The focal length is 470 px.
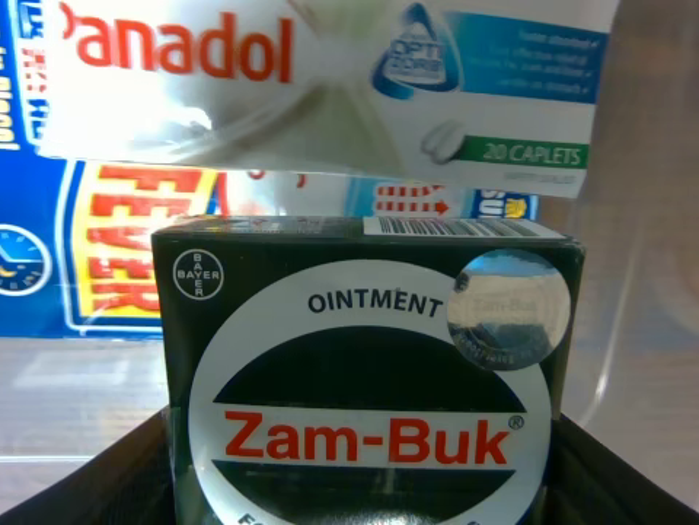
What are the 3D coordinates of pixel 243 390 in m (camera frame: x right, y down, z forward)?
(-0.016, 0.019, 0.072)

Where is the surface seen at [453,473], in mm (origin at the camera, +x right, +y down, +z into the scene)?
(16, 33, 73)

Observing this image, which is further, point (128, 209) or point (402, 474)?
point (128, 209)

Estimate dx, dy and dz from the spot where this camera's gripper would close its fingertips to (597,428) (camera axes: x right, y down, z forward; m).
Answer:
(0.104, 0.037, 0.105)

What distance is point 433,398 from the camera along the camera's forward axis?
0.071m

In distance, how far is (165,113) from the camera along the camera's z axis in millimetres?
101

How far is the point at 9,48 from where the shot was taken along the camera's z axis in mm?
121

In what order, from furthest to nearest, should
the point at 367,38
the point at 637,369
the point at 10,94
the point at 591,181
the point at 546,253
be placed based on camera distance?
the point at 637,369 > the point at 591,181 > the point at 10,94 > the point at 367,38 > the point at 546,253

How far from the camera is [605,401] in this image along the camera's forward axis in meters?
0.196

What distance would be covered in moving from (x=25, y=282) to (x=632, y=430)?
23.7cm

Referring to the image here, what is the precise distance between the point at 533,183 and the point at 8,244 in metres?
0.145

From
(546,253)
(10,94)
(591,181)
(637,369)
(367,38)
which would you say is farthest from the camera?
(637,369)

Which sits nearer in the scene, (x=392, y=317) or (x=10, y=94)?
(x=392, y=317)

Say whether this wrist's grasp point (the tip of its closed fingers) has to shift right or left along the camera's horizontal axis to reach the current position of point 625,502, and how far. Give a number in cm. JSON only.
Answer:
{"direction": "right", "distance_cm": 3.2}

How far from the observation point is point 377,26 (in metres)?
0.096

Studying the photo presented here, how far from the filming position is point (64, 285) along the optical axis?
143 mm

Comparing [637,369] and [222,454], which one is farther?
[637,369]

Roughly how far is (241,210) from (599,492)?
110mm

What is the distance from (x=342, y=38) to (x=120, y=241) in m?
0.088

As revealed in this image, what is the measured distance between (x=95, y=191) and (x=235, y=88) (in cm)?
6.1

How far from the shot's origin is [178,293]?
69mm

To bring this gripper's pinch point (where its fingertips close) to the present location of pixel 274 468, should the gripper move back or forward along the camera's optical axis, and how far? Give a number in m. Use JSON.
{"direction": "back", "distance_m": 0.021}

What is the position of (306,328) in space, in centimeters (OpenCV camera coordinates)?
(-0.6, 1.0, 7.0)

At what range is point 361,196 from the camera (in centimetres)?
13.9

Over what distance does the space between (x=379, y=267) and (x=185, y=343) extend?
0.031 metres

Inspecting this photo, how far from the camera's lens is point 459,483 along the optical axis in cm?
7.3

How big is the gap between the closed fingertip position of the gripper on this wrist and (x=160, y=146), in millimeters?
75
